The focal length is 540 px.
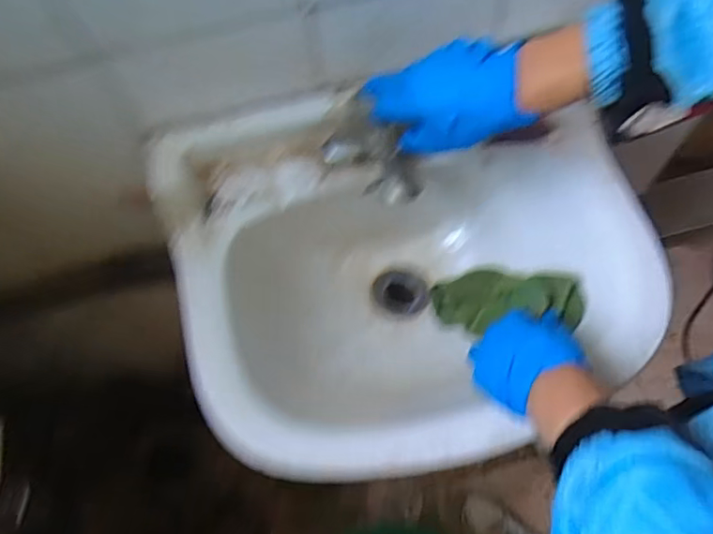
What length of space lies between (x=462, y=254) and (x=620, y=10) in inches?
13.89

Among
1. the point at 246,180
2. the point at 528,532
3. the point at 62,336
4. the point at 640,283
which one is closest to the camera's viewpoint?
the point at 640,283

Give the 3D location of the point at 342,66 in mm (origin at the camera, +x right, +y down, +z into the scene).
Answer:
(-14, -213, 573)

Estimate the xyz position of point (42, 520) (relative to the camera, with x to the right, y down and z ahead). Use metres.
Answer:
(-0.605, 0.489, 1.038)

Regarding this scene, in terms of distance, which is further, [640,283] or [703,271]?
[703,271]

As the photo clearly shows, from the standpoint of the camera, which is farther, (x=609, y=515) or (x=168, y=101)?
(x=168, y=101)

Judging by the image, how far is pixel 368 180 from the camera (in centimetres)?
59.4

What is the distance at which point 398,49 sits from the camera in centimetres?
57.0

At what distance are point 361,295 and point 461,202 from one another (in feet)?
0.56

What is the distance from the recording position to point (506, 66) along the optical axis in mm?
407

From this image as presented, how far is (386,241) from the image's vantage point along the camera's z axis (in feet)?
2.30

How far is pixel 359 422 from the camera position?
0.49m

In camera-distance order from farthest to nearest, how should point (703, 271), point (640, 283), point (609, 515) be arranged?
point (703, 271) > point (640, 283) > point (609, 515)

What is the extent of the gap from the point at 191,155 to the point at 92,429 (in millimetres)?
801

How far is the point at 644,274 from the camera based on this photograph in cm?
53.2

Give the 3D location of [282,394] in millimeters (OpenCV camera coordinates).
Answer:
(-70, 122, 513)

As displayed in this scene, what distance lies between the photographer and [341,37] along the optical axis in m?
0.54

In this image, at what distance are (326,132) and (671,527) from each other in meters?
0.47

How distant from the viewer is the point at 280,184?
23.31 inches

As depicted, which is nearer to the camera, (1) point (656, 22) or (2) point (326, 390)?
(1) point (656, 22)

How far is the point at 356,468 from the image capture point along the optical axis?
46.8 centimetres

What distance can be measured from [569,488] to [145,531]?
1.09 metres

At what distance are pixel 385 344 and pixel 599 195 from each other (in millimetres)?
287
